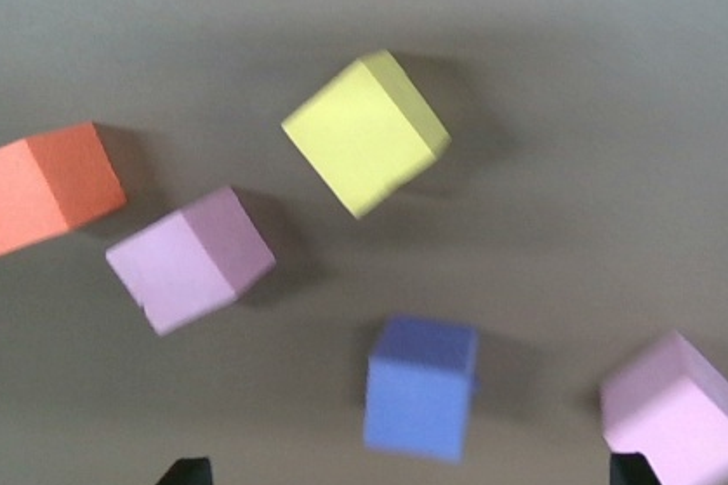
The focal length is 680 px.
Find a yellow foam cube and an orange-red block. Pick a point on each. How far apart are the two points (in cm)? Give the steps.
Yellow foam cube: pixel (367, 132), depth ≈ 35.1 cm
Orange-red block: pixel (39, 188), depth ≈ 39.5 cm
Offset in the image plane ≈ 20.3 cm
Depth offset = 39.5 − 35.1 = 4.4 cm
Distance = √(offset in the image plane² + depth offset²) = √(20.3² + 4.4²) = 20.8 cm
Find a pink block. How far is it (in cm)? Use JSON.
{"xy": [671, 411], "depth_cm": 37.5}
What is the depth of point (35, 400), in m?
0.525
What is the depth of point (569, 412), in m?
0.453
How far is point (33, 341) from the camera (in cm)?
50.6
